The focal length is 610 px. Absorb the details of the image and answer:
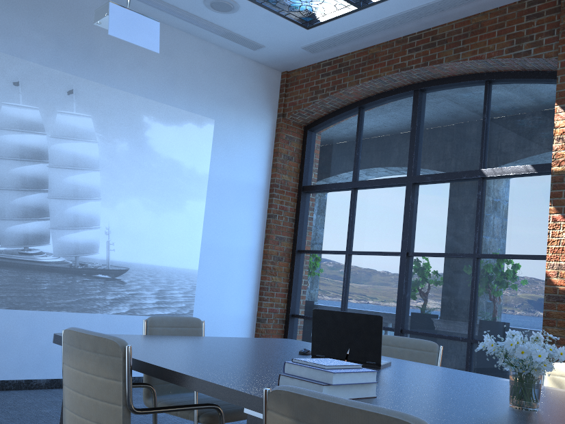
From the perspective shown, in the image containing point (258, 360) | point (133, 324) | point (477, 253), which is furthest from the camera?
point (133, 324)

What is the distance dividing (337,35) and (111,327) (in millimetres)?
3961

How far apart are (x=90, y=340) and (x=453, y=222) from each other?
4518mm

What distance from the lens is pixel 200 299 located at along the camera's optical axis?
279 inches

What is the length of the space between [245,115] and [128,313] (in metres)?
2.81

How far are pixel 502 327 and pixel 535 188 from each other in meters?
1.34

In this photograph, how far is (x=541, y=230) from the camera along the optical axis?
5.49 m

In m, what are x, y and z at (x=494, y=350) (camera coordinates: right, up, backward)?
(0.82, -0.53, -2.30)

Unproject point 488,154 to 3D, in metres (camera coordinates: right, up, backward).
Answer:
(2.06, 0.57, -6.05)

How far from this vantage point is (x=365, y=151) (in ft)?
24.0

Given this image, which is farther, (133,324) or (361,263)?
(361,263)

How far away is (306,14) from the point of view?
6.34 m

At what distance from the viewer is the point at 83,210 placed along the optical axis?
621cm

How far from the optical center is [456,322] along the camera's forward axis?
600 centimetres

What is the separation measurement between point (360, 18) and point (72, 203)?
346 centimetres

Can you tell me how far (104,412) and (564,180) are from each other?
160 inches

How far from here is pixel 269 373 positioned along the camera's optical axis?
8.50 feet

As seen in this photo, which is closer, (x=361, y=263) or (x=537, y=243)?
(x=537, y=243)

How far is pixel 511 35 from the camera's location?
5.56 meters

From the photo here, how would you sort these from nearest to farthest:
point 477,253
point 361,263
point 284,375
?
point 284,375 → point 477,253 → point 361,263

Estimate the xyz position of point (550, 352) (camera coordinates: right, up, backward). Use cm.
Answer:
(99, -52, -219)

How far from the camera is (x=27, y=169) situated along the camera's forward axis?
19.3 ft

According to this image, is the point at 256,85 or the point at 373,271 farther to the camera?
the point at 256,85
